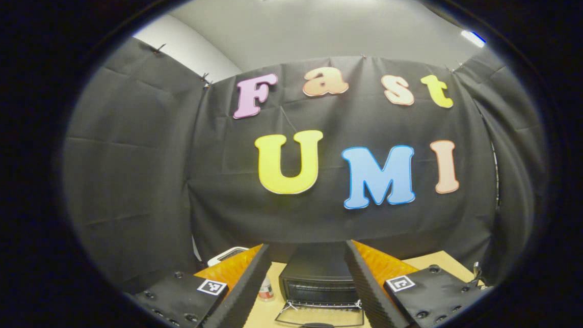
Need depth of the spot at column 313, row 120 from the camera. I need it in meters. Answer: 0.77 m.
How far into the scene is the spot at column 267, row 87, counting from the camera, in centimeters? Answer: 87 cm.
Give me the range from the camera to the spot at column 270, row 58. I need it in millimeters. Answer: 1898 mm.
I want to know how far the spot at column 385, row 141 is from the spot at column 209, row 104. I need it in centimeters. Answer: 113 cm.
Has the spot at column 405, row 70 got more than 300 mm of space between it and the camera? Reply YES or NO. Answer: YES.
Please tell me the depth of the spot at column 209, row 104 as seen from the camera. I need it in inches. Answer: 38 in.
